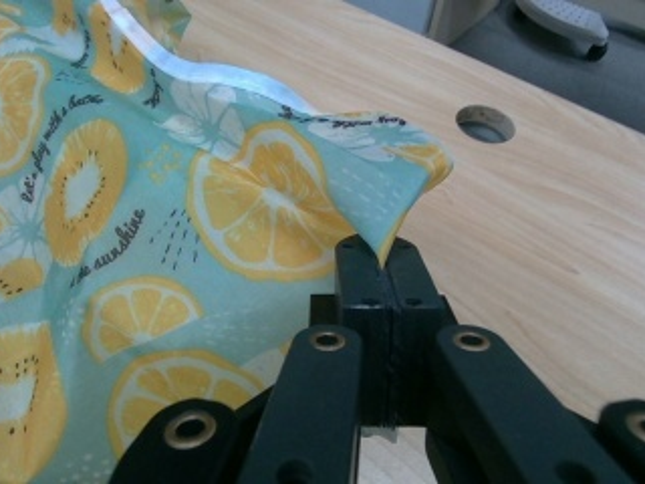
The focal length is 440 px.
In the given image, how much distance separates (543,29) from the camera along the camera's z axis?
1.66 m

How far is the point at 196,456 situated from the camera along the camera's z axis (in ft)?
0.17

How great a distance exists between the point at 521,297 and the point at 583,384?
56 millimetres

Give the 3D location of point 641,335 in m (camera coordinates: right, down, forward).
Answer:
(0.187, 0.055, 0.249)

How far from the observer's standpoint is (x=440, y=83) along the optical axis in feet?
1.28

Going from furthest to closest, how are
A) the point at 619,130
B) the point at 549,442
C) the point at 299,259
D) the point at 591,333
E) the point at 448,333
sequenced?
the point at 619,130 → the point at 591,333 → the point at 299,259 → the point at 448,333 → the point at 549,442

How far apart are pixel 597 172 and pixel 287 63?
27.5cm

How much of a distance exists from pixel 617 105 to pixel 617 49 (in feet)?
1.25

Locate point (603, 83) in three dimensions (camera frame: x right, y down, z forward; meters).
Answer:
(0.954, -0.537, 1.449)

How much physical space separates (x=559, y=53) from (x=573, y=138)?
1490mm

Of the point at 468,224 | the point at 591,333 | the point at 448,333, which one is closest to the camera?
the point at 448,333

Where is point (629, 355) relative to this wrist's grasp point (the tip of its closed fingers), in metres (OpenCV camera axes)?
(0.162, 0.058, 0.129)

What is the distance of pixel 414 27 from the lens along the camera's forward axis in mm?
1415

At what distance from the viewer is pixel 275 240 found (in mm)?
159

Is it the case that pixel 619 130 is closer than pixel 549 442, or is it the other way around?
pixel 549 442

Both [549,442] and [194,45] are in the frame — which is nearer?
[549,442]

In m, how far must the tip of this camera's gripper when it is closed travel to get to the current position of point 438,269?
0.17

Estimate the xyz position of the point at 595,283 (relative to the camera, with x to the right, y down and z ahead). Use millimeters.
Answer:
(172, 26, 270)

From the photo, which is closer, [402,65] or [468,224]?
[468,224]

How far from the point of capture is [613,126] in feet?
1.21

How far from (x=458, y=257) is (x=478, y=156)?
102mm

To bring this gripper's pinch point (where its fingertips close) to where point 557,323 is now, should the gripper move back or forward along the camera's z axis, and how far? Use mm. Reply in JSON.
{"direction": "forward", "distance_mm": 139}

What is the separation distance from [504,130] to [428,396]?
0.33m

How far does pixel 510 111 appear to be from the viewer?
0.37 meters

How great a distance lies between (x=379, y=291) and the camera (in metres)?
0.09

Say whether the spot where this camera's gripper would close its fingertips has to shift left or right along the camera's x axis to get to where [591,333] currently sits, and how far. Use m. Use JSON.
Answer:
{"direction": "right", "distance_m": 0.144}

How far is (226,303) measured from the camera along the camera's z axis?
0.15 meters
